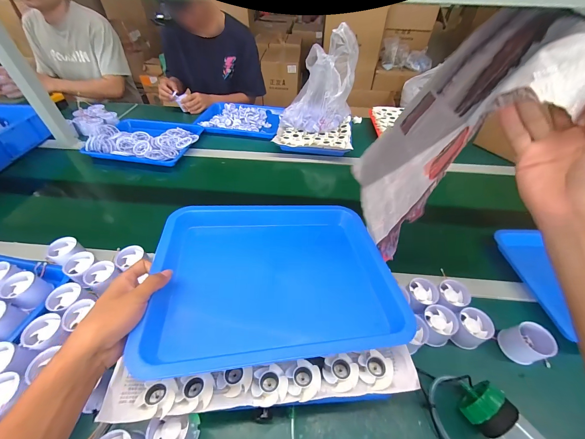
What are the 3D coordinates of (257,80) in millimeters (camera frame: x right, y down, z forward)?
(-168, -670, 1193)

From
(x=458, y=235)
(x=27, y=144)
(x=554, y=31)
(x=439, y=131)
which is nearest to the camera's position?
(x=554, y=31)

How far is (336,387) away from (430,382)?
181 mm

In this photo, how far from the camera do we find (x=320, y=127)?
86.2 centimetres

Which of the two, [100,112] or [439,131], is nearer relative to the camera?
[439,131]

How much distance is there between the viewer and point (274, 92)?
247.0 centimetres

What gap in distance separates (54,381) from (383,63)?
277.3cm

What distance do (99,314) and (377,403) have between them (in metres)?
0.397

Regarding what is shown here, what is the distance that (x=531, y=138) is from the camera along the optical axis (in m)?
0.252

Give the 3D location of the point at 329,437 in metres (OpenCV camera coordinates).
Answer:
(0.052, 0.310, 0.351)

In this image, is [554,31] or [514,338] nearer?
[554,31]

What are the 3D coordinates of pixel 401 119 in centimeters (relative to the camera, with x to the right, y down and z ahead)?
(20.8, -19.1, 47.1)

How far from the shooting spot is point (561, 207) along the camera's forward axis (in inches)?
8.99

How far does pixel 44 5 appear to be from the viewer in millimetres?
1016

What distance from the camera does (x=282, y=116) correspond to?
91.3cm

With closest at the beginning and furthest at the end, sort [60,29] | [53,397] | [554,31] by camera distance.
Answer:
[53,397] < [554,31] < [60,29]

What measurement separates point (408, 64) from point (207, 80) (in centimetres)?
193.5

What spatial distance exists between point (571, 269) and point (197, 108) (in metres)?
1.190

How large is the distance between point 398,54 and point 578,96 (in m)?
2.473

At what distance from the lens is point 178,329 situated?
350mm

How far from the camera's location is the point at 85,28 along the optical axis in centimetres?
109.7

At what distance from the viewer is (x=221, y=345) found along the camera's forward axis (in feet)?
1.266

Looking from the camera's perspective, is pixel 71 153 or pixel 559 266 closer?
pixel 559 266
